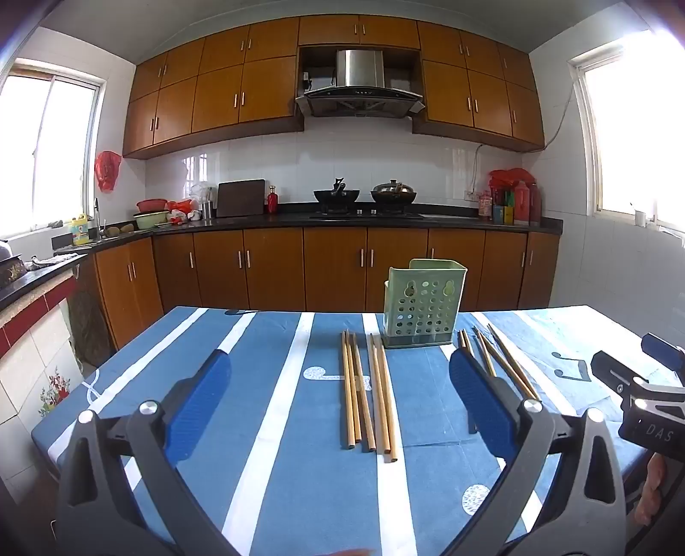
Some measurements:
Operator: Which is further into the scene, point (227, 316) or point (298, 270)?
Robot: point (298, 270)
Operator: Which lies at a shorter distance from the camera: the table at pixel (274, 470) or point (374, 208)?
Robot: table at pixel (274, 470)
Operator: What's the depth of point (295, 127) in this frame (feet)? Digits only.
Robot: 5.9
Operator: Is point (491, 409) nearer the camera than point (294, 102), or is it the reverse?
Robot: point (491, 409)
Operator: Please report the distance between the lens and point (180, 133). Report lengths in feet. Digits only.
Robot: 5.0
